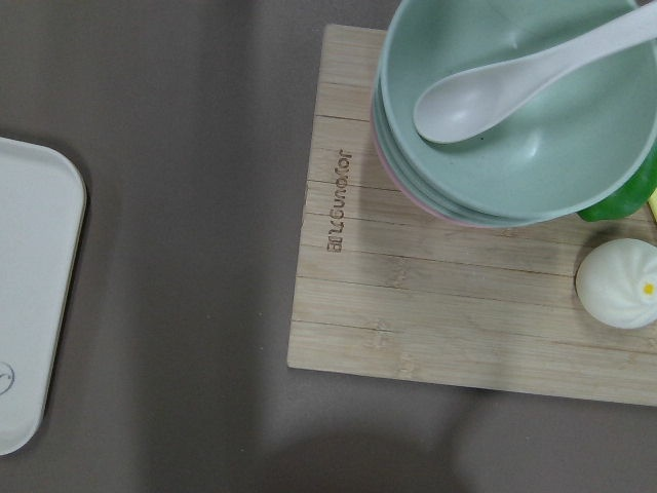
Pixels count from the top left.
Straight-line distance, the surface at (446, 199) to the surface at (574, 143): nine centimetres.
Of the surface at (210, 151) and the surface at (446, 199), the one nearer the lens is the surface at (446, 199).
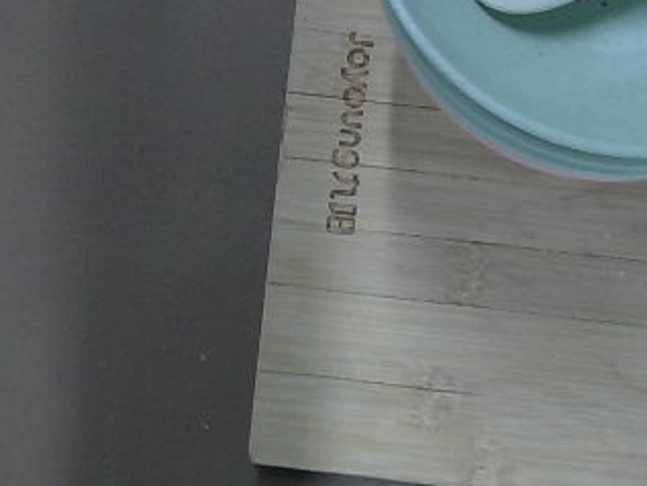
Straight-line distance, the surface at (280, 209) to the surface at (615, 229): twelve centimetres.
Of the surface at (582, 41) and the surface at (29, 474), the one nearer the lens is the surface at (582, 41).
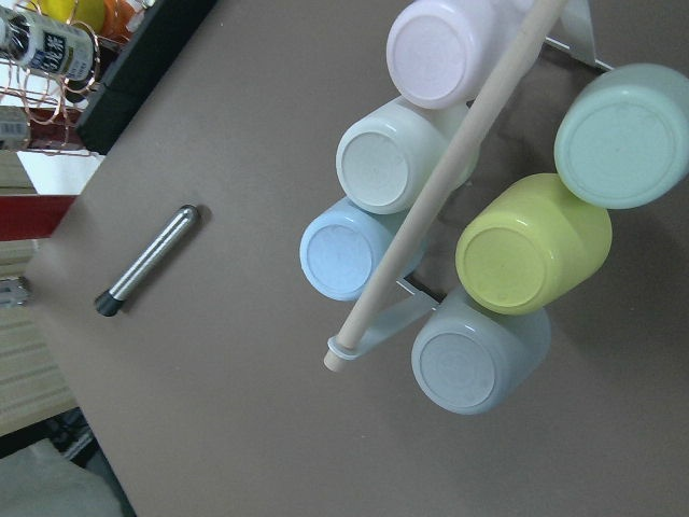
Straight-line distance, the surface at (241, 180) to the surface at (154, 69): seventeen centimetres.
Of the surface at (225, 393) and the surface at (552, 43), the one nearer the lens is the surface at (552, 43).
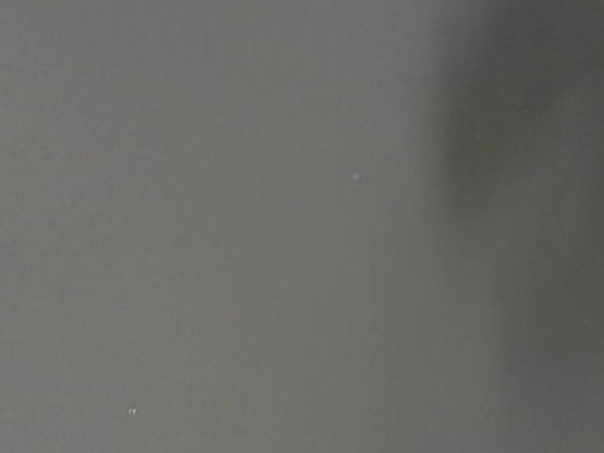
Straight-line distance, the surface at (114, 117) to the surface at (250, 347): twelve centimetres.
